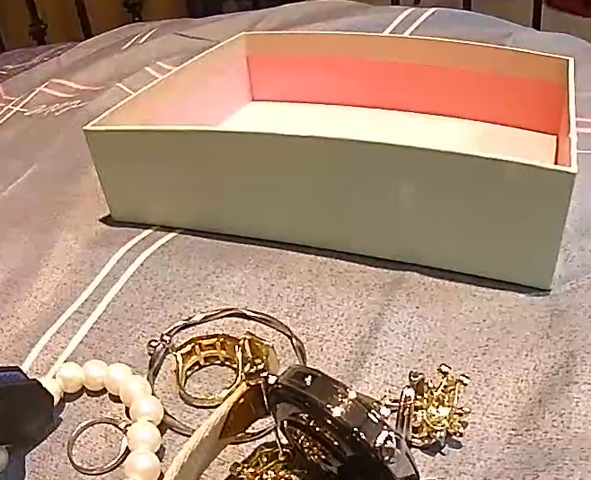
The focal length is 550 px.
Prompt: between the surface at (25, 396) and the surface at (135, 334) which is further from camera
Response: the surface at (135, 334)

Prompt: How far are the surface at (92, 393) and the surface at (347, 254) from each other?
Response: about 10.4 centimetres

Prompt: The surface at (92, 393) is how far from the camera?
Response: about 16.3 centimetres

